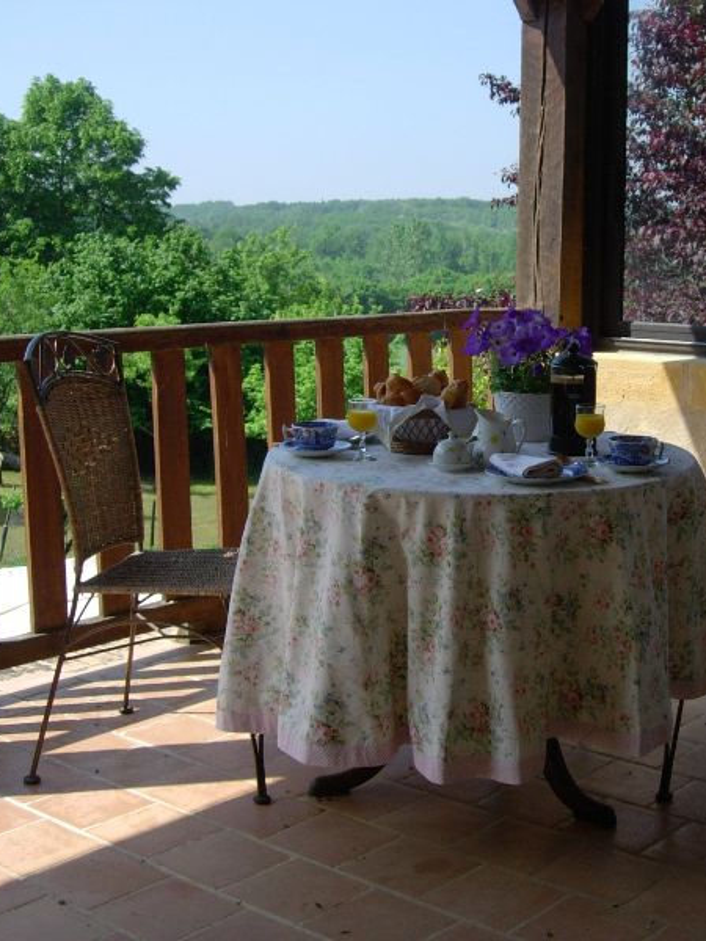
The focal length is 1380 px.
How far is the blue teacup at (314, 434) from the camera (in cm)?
324.5
